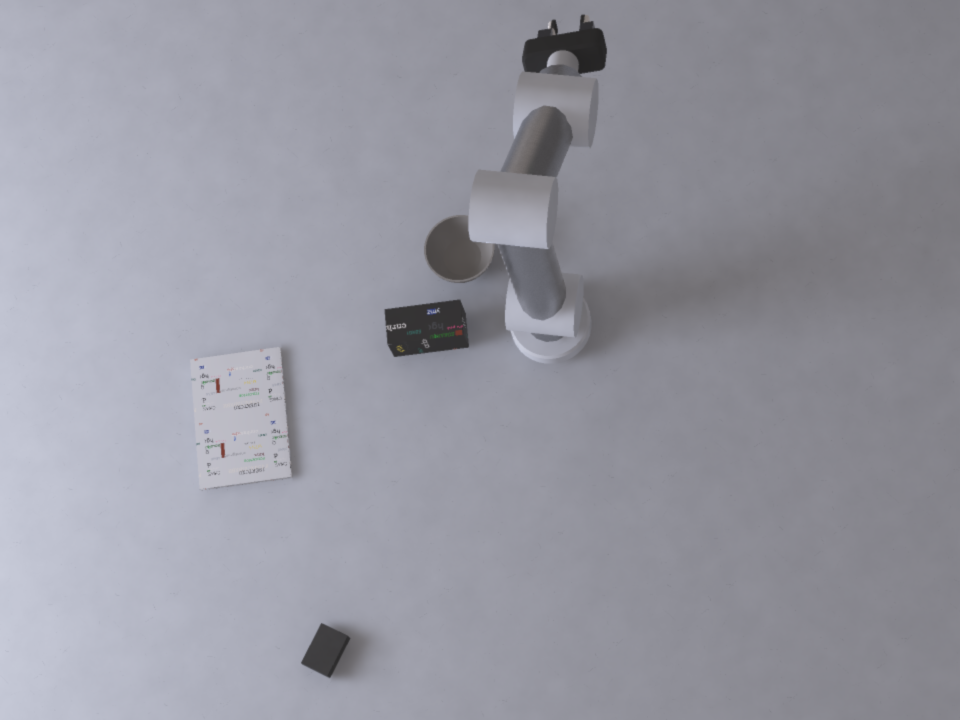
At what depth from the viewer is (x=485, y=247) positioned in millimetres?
3831

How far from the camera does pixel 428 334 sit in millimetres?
3735

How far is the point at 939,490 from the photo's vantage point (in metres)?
3.635

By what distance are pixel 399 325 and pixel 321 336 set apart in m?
0.162

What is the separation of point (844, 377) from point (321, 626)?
3.077 ft

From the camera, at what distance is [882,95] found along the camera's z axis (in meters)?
3.842

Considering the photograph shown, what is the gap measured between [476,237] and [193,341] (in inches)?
31.82

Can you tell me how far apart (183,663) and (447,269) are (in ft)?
2.575

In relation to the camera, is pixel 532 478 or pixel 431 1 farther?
pixel 431 1

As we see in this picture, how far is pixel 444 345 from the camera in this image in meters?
3.774

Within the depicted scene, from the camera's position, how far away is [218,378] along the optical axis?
12.550 ft

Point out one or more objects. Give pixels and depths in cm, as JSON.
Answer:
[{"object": "book", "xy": [240, 418], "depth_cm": 380.0}, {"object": "box", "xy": [325, 650], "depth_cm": 365.4}]

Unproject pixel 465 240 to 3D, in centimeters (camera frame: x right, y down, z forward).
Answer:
(-2.4, -20.2, 384.9)

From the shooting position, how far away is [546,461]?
12.222 feet

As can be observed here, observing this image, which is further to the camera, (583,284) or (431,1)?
(431,1)

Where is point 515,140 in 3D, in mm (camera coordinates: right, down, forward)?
(51, -317, 3294)

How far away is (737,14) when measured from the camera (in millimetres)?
3917
